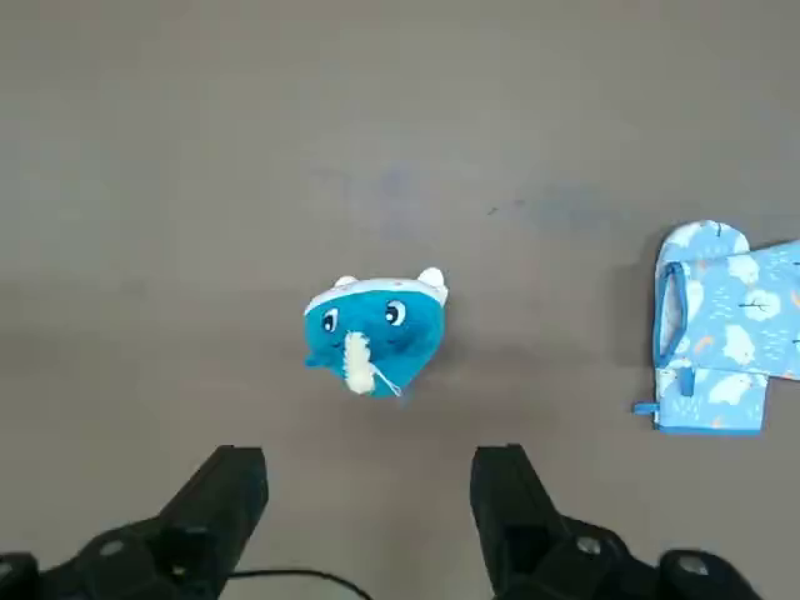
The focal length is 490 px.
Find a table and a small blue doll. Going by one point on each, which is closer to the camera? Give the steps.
Table: pixel (189, 161), depth ≈ 60.3 cm
Small blue doll: pixel (371, 330), depth ≈ 43.8 cm
Depths: 43.8 < 60.3
Answer: small blue doll
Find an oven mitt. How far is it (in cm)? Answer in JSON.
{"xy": [730, 328], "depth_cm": 56.0}
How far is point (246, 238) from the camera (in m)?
0.612
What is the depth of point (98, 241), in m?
0.621
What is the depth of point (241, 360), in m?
0.631
